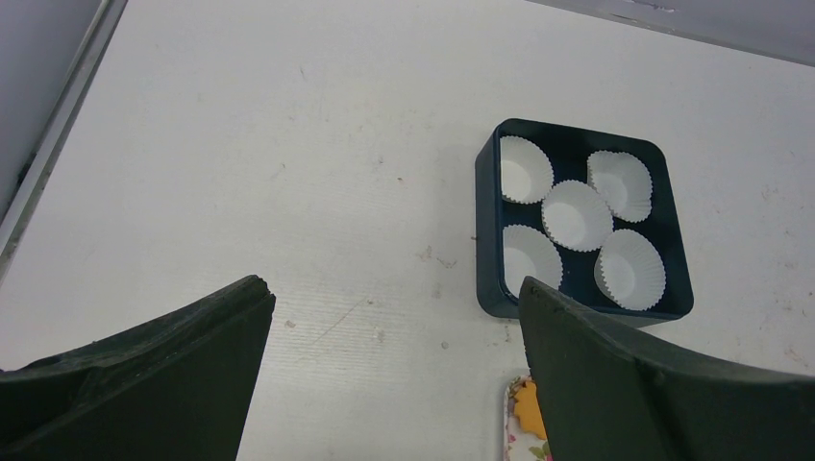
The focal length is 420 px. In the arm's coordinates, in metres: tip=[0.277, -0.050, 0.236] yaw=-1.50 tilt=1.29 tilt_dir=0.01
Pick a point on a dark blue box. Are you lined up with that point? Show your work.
Dark blue box: pixel (567, 143)
Spot straight below the gripper: (348, 355)
Gap right in the picture ~ 0.214 m
Gap up in the picture ~ 0.219 m
Picture right, in the arm's axes = (cos(yaw), sin(yaw)) = (cos(-1.50), sin(-1.50)) = (0.071, -0.997)
Picture up, in the arm's axes = (-sin(yaw), cos(yaw)) = (0.997, 0.071)
Move = gap right * picture right + gap up * picture up = 0.214 * (0.071, -0.997) + 0.219 * (0.997, 0.071) = (0.234, -0.198) m
New position = tip + move = (0.277, -0.050) + (0.234, -0.198) = (0.511, -0.248) m
Length of the move = sqrt(0.234**2 + (-0.198)**2) = 0.307 m
Lined up (within 0.02 m)? 0.307 >= 0.02, so no
